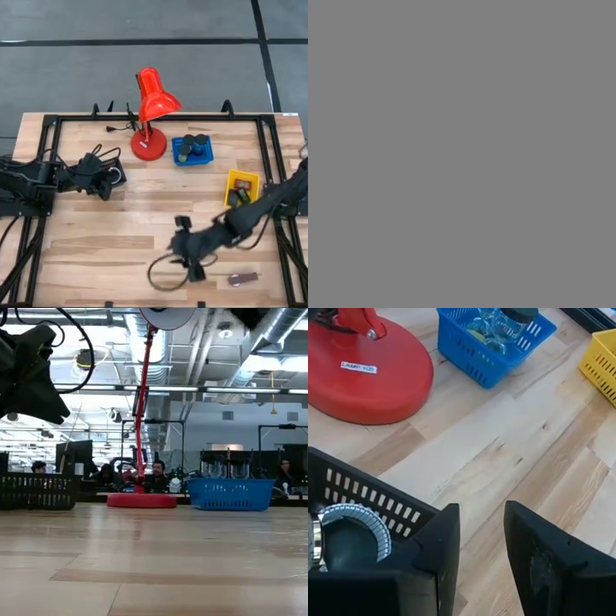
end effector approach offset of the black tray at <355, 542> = 3.3 inches
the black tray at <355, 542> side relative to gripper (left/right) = left
